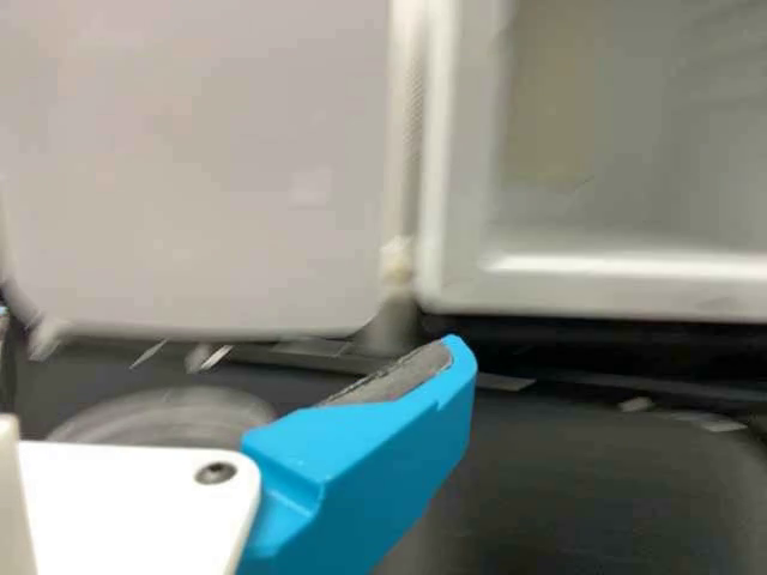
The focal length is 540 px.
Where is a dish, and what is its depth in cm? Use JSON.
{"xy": [169, 413], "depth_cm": 33.2}
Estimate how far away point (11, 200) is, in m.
0.371
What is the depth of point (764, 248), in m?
0.449
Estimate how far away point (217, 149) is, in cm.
35.7
